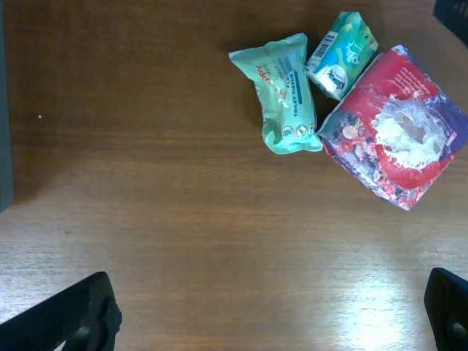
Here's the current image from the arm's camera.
For the TCP to aim directly at the green wipes pack seen at x=272, y=63, the required in-plane correction is 0.0 inches right and 1.4 inches up.
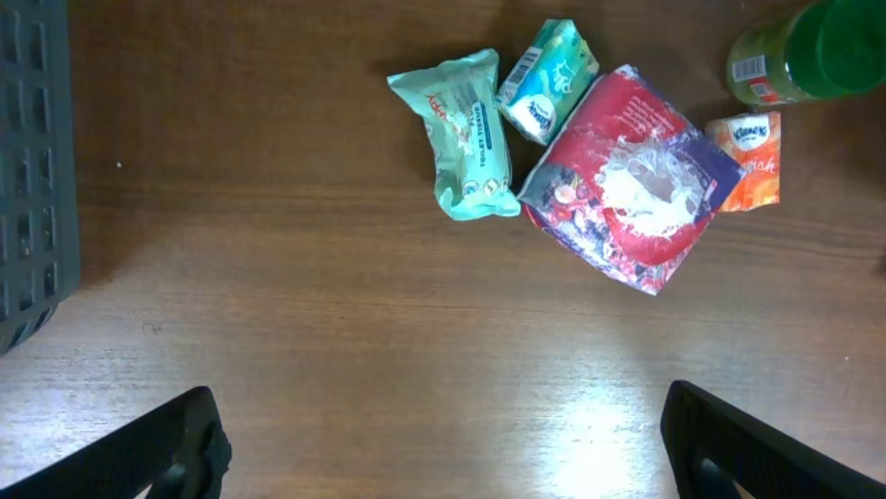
For the TCP to aim directly at the green wipes pack seen at x=447, y=90, the required in-plane correction is 0.1 inches right and 1.4 inches up.
